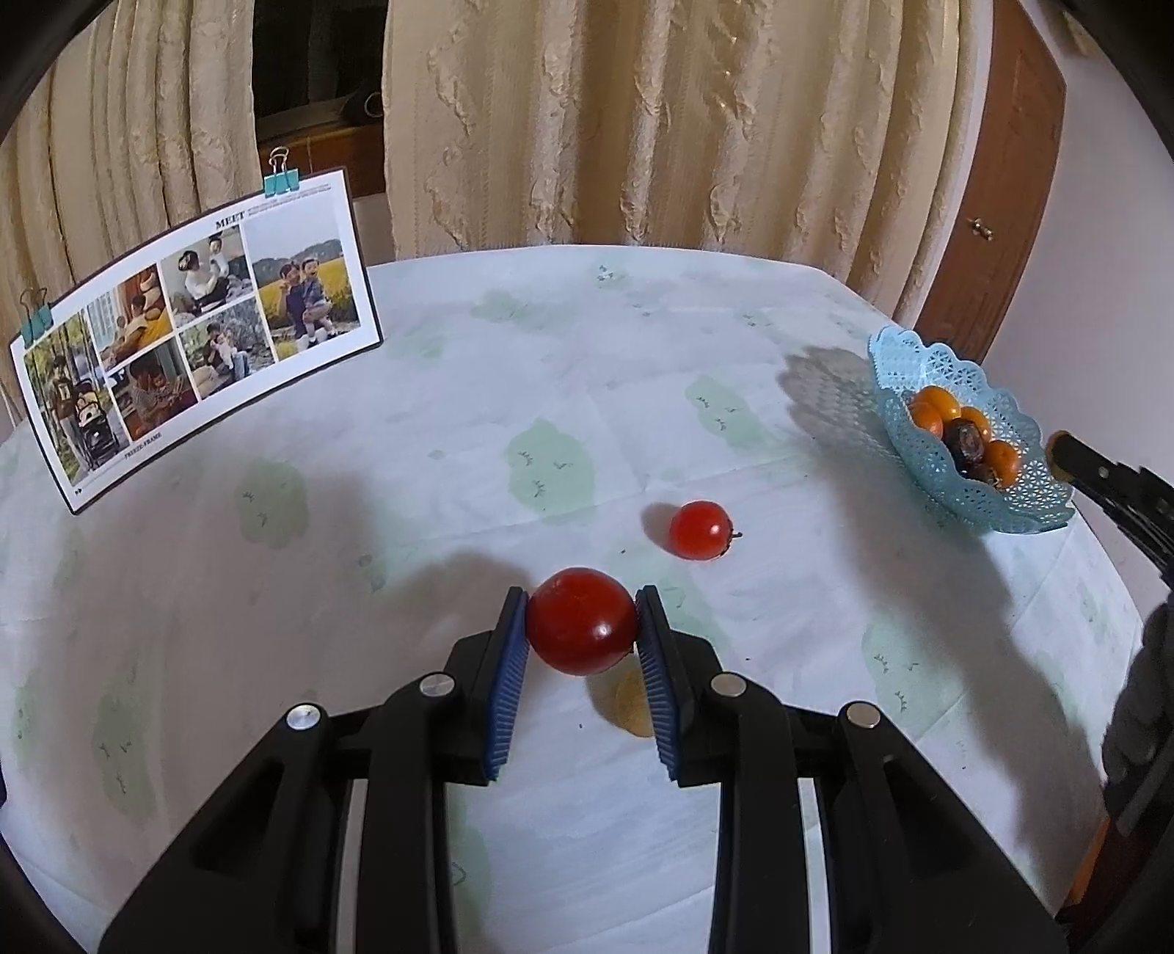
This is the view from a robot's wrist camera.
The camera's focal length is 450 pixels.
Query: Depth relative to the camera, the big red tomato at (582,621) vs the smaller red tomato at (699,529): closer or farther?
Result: closer
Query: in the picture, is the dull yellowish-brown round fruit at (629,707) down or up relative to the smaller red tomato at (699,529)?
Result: down
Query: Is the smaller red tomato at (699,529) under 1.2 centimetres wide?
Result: no
